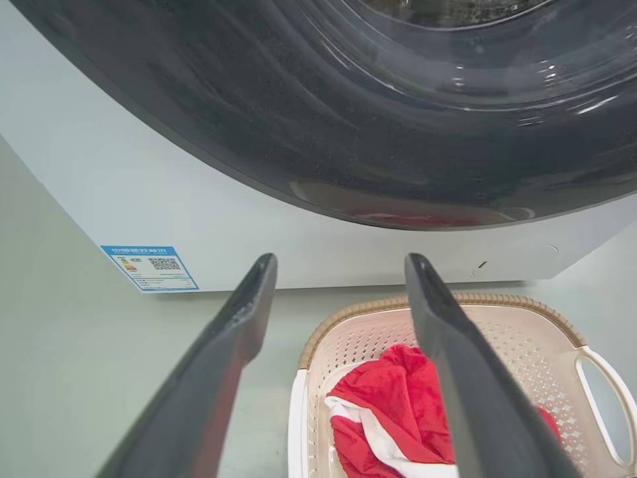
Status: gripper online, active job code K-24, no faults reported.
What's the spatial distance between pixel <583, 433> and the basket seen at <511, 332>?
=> 11.8 cm
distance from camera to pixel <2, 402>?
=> 35.8 cm
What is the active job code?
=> The active job code is K-24.
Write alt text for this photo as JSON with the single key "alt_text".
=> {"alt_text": "A gripper above a light basket holding red and white fabric, in front of a white machine with a round dark door"}
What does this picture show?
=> Two dark gripper fingers reach toward a light basket with red and white fabric in it, in front of a white front-loading machine with a large round door.
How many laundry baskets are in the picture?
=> There is one laundry basket.
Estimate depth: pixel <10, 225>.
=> 47.8 cm
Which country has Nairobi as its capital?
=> Nairobi is the capital of Kenya.
